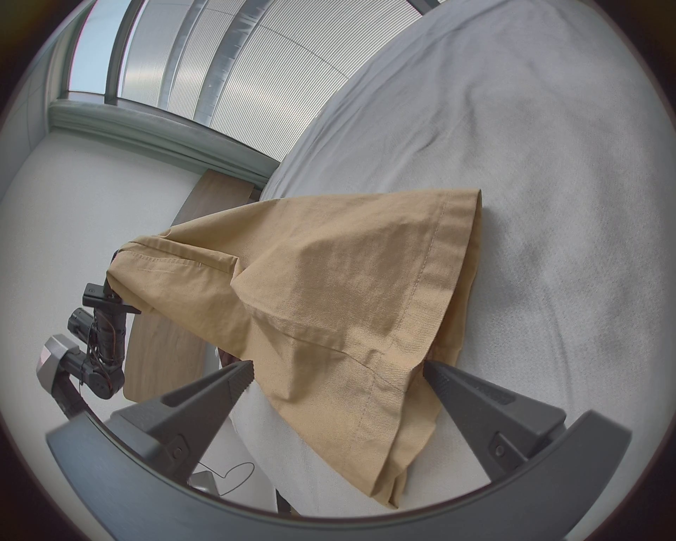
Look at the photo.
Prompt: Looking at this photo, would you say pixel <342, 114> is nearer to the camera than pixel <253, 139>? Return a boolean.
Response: True

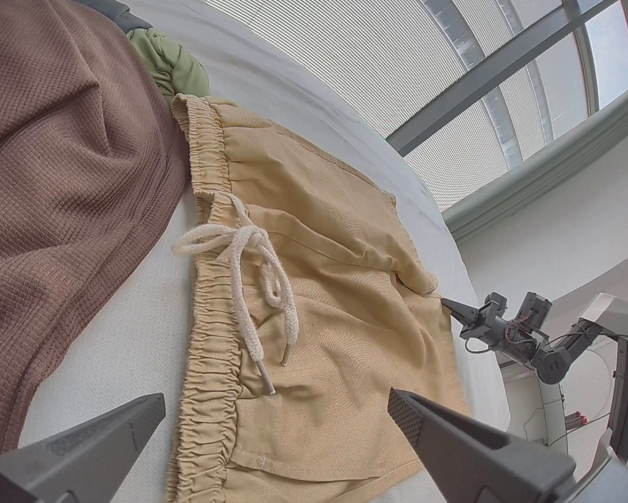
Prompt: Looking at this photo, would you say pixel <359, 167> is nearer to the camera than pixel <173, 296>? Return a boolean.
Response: False

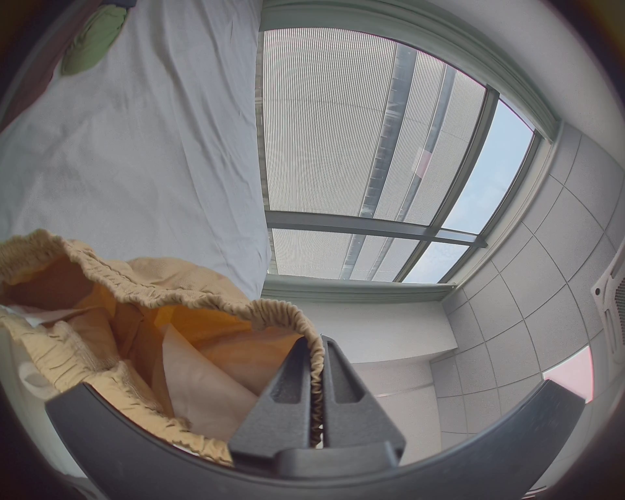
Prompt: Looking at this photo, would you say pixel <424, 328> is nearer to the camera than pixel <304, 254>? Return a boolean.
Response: False

